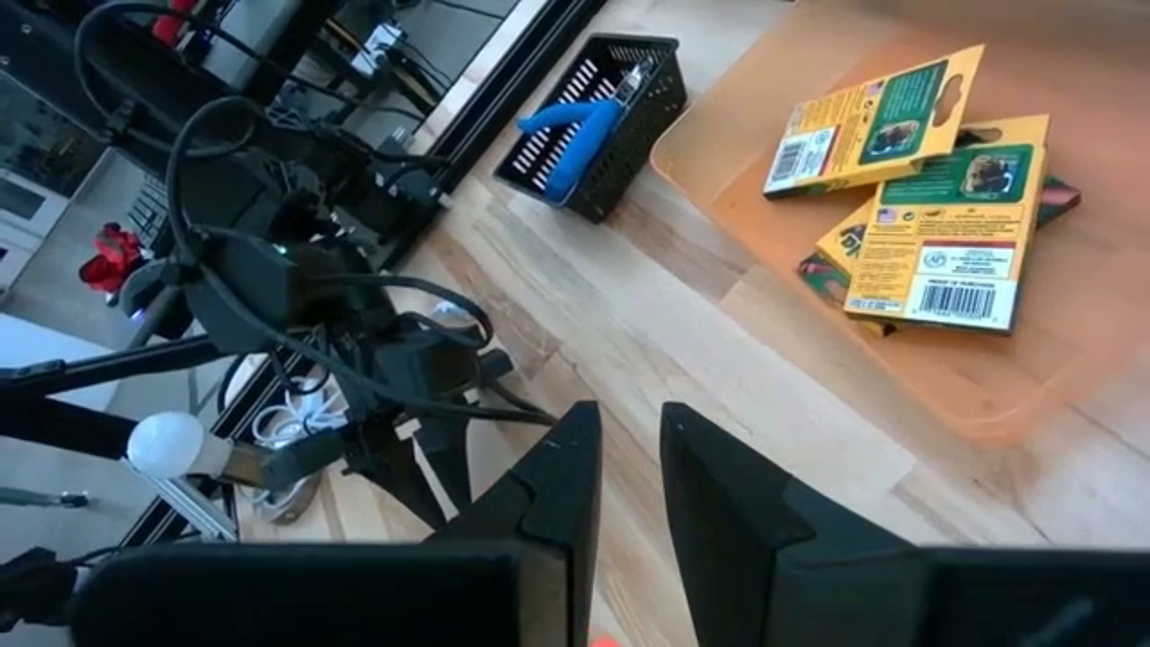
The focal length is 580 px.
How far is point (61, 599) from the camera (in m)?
0.674
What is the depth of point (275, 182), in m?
0.385
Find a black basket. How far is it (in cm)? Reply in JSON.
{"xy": [613, 53], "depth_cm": 50.6}
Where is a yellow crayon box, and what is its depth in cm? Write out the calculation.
Position in the image: (865, 133)
Opposite edges: (771, 166), (965, 103)
Span in pixels = √((965 - 771)² + (166 - 103)²) = 204 px
True span ≈ 11.3 cm
Distance from the camera = focal length · true span / span in pixels = 580 · 11.3 / 204 = 32.1 cm
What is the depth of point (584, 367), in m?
0.425
